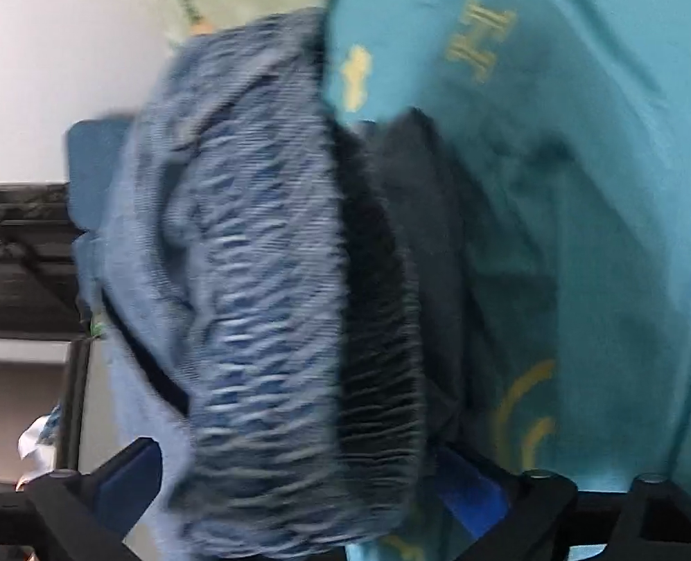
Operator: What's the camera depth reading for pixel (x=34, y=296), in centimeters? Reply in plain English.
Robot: Pixel (x=34, y=296) sits 179 centimetres from the camera.
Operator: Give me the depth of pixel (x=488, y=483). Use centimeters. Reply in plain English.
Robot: In this image, the depth of pixel (x=488, y=483) is roughly 10 centimetres.
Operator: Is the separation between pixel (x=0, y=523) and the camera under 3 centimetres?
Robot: nope
